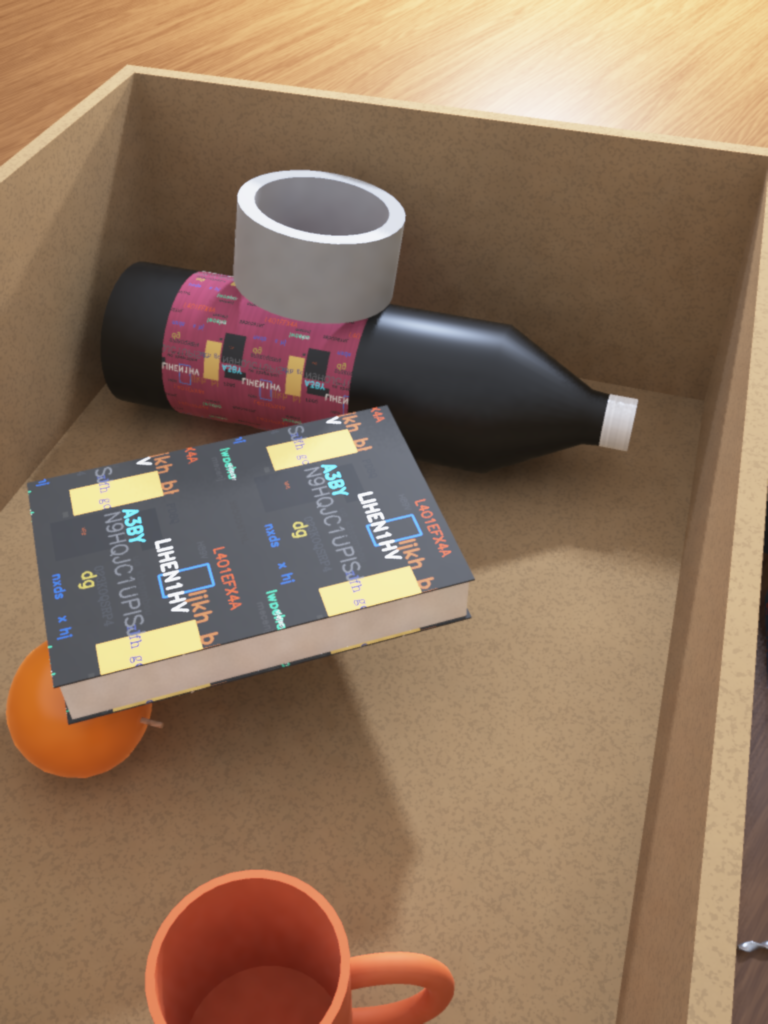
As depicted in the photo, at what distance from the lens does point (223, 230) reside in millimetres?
713

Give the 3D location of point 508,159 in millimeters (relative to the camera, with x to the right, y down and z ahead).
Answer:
(73, -206, 620)

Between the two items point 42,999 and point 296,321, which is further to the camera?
point 296,321

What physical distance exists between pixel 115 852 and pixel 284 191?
0.375 m

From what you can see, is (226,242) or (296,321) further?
(226,242)

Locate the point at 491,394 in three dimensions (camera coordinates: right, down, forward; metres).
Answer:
(0.058, -0.064, 0.576)

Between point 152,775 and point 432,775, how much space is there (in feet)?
0.422

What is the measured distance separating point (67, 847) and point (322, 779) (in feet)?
0.376

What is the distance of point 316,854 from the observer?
0.459 m

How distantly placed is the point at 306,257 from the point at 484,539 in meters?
0.183

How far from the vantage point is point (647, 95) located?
1.049m

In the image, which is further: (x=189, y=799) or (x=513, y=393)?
(x=513, y=393)

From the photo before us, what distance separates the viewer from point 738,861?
27.8 centimetres

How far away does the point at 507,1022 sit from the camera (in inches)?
16.10

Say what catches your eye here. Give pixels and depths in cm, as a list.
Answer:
- mug (276,961): 41.7 cm

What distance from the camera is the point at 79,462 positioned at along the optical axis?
0.644m

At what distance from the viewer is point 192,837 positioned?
1.524 feet

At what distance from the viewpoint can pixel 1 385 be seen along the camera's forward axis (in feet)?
1.926
